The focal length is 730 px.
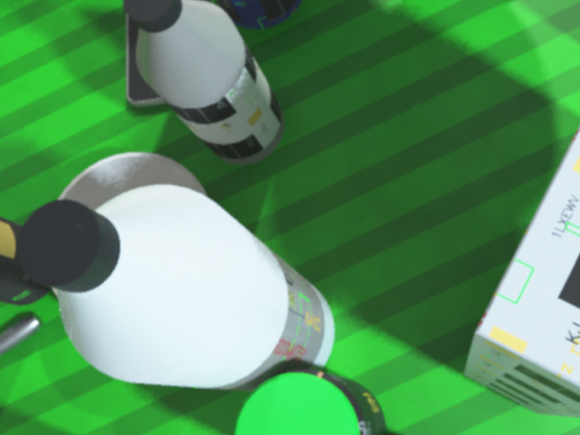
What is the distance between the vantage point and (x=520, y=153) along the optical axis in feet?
1.757

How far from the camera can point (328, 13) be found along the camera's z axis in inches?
23.61

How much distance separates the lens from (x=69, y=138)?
62.3 cm

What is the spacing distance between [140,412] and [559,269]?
40.7 centimetres

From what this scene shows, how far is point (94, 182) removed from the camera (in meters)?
0.574

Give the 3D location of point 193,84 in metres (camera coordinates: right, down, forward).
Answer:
(-0.059, -0.081, 0.449)

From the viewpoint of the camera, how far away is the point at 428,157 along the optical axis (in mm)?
551

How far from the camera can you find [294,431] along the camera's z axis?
379mm

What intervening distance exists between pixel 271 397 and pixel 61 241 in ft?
0.577

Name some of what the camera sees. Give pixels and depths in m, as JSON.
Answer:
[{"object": "plug", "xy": [13, 337], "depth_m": 0.571}, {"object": "bottle", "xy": [174, 291], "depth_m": 0.284}]

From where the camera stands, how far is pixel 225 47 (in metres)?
0.449

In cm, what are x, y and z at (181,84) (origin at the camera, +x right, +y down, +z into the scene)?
(-6.6, -8.1, 44.9)

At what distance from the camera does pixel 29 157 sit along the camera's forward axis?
62.6 centimetres
